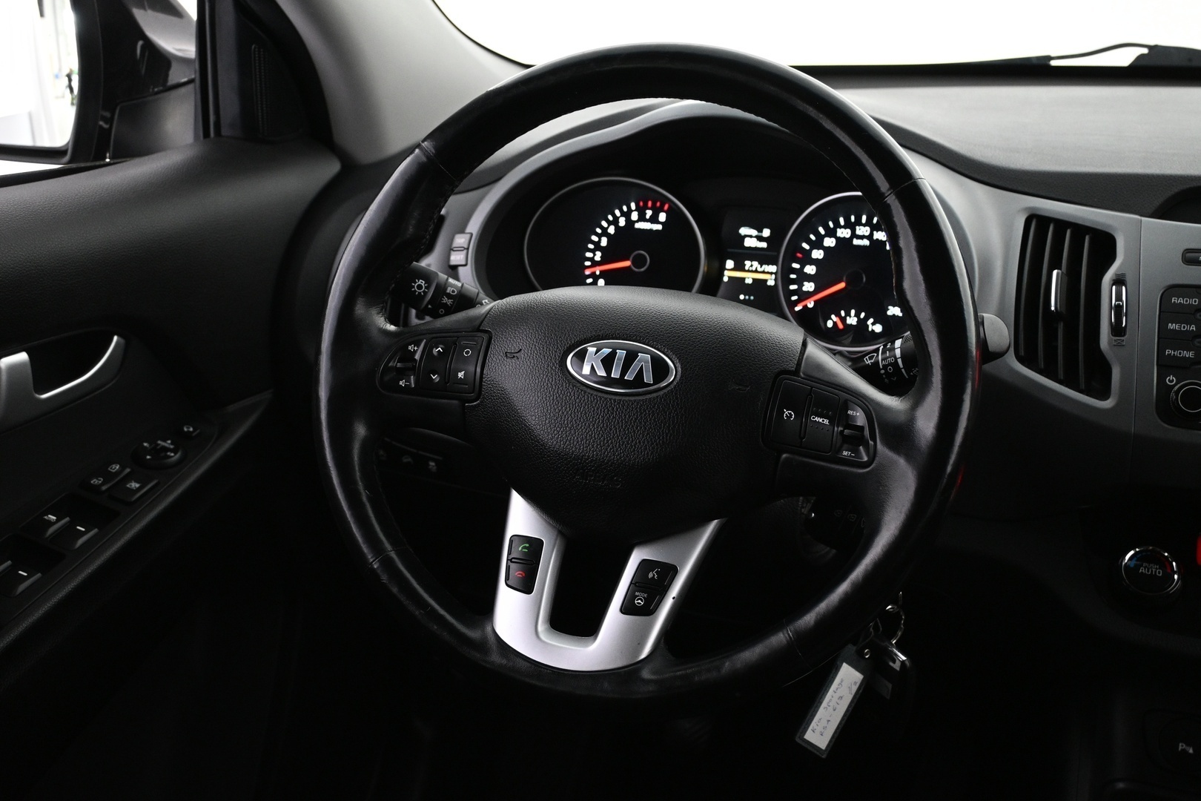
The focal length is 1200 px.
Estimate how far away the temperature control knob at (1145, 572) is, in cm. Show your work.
Edges: (1120, 575), (1180, 575)
True span ≈ 4.1 cm
Span in pixels = 1180 - 1120 = 60 px
Distance from the camera = focal length · true span / span in pixels = 1200 · 4.1 / 60 = 82.0 cm
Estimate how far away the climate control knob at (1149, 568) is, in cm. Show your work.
Edges: (1120, 570), (1179, 570)
True span ≈ 4.1 cm
Span in pixels = 1179 - 1120 = 59 px
Distance from the camera = focal length · true span / span in pixels = 1200 · 4.1 / 59 = 83.4 cm
